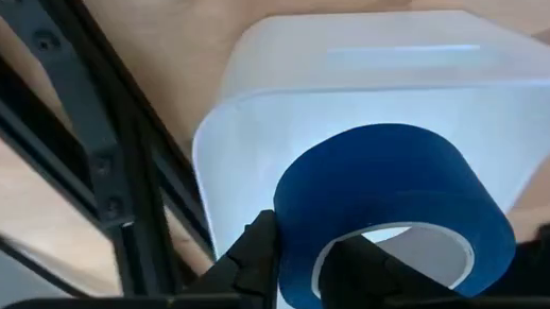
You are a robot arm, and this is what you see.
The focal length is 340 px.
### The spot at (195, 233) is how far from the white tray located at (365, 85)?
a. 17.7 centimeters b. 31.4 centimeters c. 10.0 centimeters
a

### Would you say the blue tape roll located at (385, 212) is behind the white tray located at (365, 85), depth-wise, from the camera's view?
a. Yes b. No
b

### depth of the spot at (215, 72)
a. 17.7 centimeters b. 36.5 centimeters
a

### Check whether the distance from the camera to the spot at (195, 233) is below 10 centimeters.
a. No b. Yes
a

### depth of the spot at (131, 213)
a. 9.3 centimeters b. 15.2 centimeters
b

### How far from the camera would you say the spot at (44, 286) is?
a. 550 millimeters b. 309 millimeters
b

